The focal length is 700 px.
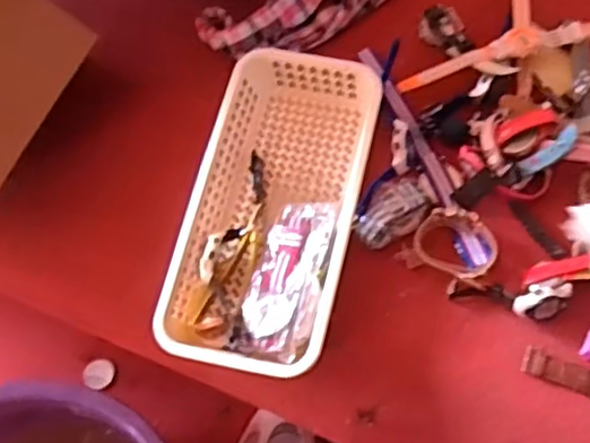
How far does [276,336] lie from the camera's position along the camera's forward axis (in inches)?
21.46

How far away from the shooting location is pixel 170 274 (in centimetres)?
56.8

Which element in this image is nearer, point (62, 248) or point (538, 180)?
point (538, 180)

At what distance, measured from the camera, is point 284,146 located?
64.9 centimetres

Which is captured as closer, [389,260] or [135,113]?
[389,260]

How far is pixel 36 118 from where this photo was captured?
0.630 metres

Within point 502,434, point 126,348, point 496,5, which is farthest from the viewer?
point 126,348

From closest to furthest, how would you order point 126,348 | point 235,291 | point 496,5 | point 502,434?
point 502,434 → point 235,291 → point 496,5 → point 126,348

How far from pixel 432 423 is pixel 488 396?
0.167 ft

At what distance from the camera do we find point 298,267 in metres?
0.562

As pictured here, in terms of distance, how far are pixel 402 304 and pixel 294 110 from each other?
0.703ft

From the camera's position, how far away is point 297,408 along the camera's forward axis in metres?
0.614

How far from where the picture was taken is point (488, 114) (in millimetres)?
618

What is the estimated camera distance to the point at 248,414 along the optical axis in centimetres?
72.8

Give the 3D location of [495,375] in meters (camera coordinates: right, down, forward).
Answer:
(0.162, 0.124, 0.550)

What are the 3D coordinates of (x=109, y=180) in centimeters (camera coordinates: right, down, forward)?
(-18.1, -4.1, 72.9)

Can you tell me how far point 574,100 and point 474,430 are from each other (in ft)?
0.986

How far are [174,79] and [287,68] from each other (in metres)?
0.151

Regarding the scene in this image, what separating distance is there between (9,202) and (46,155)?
2.16 inches

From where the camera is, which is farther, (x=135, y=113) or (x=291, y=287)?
(x=135, y=113)

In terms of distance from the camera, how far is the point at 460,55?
0.624 m

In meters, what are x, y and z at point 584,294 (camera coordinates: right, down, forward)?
(0.234, 0.059, 0.543)

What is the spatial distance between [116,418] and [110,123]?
0.920ft
